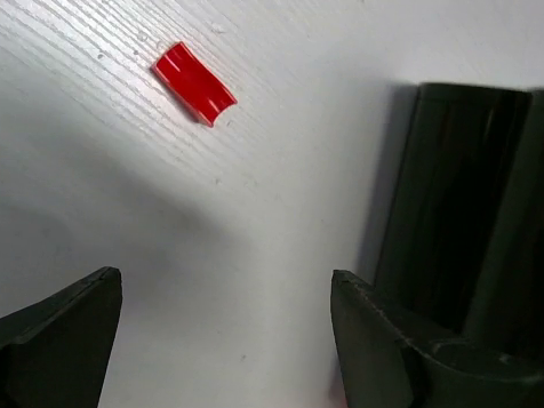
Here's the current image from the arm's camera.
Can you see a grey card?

no

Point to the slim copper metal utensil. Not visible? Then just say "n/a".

n/a

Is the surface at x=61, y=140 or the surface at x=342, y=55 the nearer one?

surface at x=61, y=140

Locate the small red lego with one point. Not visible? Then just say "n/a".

x=193, y=84

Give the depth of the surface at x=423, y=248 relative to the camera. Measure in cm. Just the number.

22.1

